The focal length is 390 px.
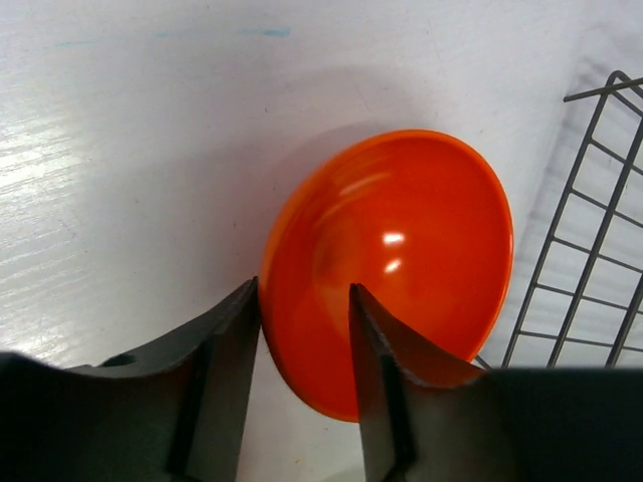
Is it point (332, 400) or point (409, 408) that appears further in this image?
point (332, 400)

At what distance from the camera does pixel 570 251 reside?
0.905 ft

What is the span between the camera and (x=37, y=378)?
3.7 cm

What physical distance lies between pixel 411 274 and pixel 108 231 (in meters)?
0.127

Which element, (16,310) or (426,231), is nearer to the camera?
(16,310)

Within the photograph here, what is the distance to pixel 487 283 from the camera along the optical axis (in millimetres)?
170

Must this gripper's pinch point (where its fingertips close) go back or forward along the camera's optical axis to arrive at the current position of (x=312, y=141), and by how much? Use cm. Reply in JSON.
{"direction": "forward", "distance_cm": 2.4}

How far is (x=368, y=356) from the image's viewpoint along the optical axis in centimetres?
8.2

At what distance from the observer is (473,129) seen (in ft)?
0.696

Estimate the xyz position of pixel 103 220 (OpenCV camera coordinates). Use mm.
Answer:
(-80, -9, 145)

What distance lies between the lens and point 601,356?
33.0cm

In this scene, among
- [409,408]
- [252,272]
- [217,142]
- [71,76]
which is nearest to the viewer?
[409,408]

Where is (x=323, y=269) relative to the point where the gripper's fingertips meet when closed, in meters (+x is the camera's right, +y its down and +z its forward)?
(0.007, -0.007, 0.017)

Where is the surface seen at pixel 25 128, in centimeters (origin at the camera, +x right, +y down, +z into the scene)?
(-9.7, -3.8, 12.8)

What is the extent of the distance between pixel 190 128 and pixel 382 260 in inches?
3.84

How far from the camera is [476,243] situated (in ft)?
0.554

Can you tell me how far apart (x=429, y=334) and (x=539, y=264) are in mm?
119

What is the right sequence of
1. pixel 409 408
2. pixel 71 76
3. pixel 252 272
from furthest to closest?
pixel 252 272 > pixel 71 76 > pixel 409 408

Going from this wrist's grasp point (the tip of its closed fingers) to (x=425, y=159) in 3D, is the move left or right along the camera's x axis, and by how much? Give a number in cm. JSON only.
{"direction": "right", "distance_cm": 4.5}

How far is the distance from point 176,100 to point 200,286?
75 mm

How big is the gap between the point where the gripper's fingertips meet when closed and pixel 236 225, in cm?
4.3

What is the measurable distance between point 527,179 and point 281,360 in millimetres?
195

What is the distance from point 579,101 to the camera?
9.64 inches

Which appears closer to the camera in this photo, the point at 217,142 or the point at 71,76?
the point at 71,76

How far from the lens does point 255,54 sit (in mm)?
154

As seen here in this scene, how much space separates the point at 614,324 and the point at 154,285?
0.359m

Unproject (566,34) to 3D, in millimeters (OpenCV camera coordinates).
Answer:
(143, -122, 226)
